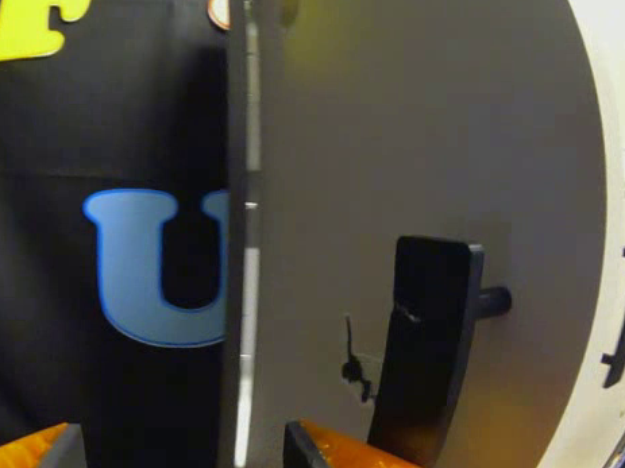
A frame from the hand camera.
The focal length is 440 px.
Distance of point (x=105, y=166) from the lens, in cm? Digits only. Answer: 67.1
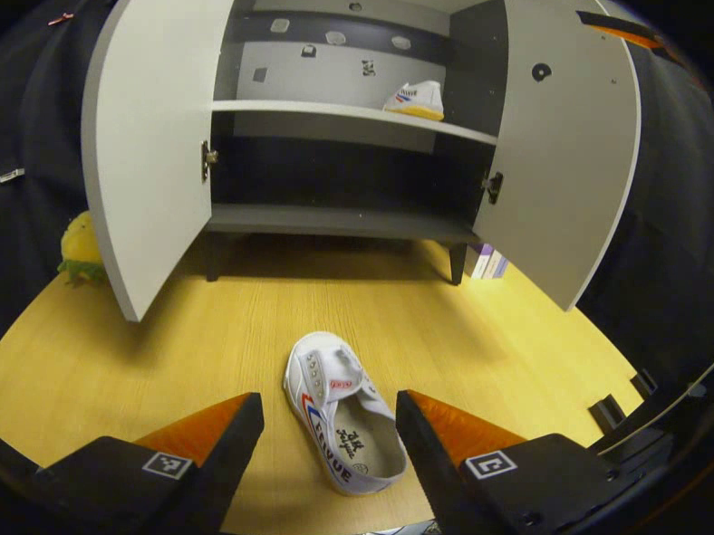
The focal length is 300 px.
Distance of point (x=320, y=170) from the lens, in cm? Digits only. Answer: 64.5
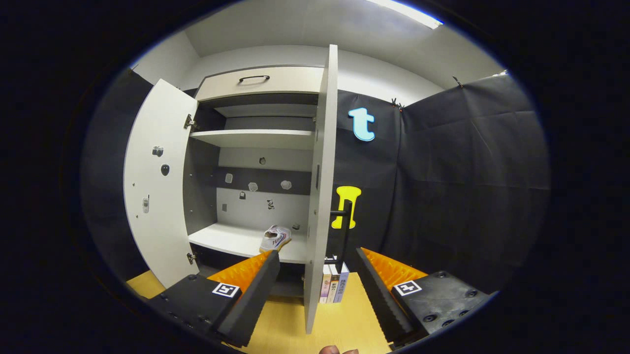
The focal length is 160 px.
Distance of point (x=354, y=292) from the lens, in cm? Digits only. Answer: 59.9
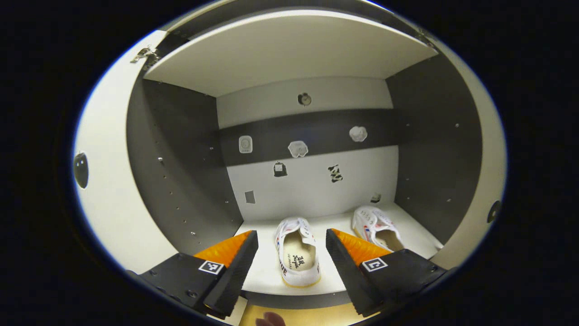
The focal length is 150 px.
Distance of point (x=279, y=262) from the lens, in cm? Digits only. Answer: 23.8
